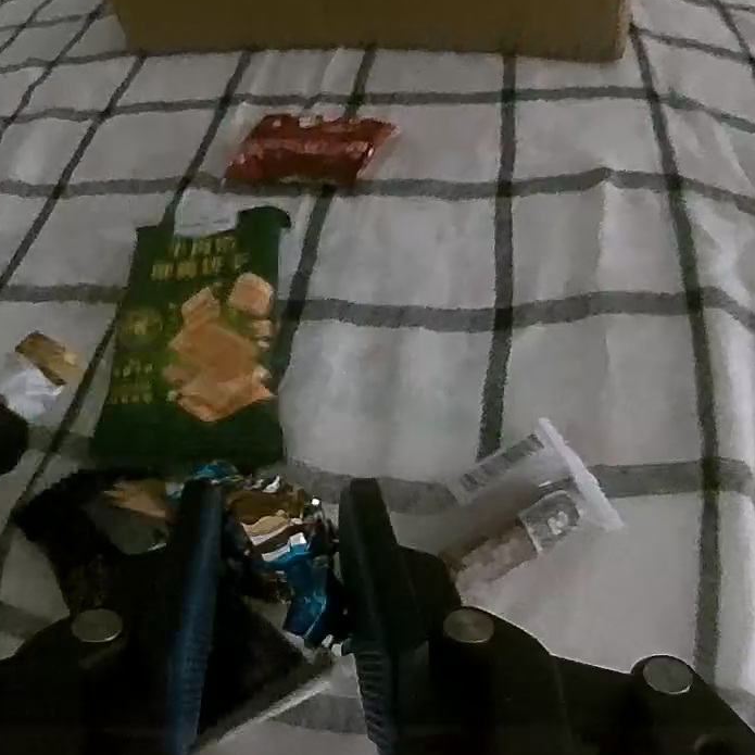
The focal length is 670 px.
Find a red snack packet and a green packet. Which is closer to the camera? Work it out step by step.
Red snack packet: pixel (290, 146), depth: about 22.0 cm
Green packet: pixel (193, 381), depth: about 17.3 cm
Compare the depths: 17.3 < 22.0
Closer: green packet
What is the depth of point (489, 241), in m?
0.198
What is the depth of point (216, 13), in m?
0.281
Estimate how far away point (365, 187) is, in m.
0.223
